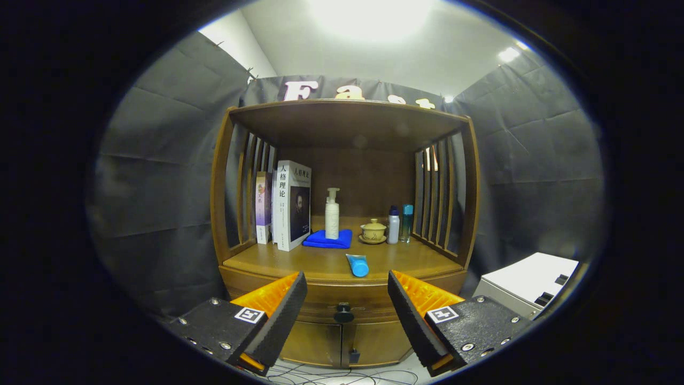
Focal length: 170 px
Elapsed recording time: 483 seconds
Need depth of the lidded tea cup at (372,230) from the camera. Answer: Approximately 51.0 cm.
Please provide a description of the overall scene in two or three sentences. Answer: A wooden cabinet with an open upper compartment stands before dark hanging sheets, and it holds books, several bottles, a lidded cup, a blue cloth and a blue tube. Two gripper jaws with orange inner surfaces extend into the view from the lower left and lower right. Large decorative letters are visible along the top of the cabinet.
How much farther from the camera is the pump bottle at (333,213) than the light-blue tube at (358,264)? Answer: Approximately 22.4 cm.
the depth at the spot at pixel (443,123)? Answer: Approximately 32.2 cm.
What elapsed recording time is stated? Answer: The stated elapsed recording time is 483 seconds.
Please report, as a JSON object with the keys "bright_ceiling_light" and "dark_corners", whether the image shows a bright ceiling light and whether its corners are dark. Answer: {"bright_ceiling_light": true, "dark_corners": true}
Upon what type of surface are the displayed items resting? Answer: The items are resting on a brown wooden shelf surface.
